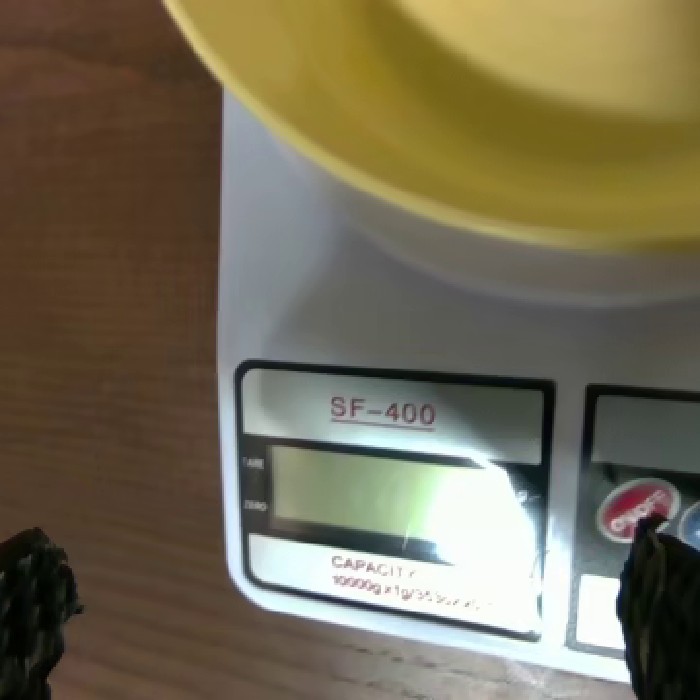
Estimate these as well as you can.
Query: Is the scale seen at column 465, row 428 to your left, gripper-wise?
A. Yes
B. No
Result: B
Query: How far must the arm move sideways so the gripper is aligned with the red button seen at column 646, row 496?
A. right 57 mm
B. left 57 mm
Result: A
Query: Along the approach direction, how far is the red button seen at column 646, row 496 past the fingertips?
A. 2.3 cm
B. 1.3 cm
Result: A
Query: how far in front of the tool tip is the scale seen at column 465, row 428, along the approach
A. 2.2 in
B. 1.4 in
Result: B
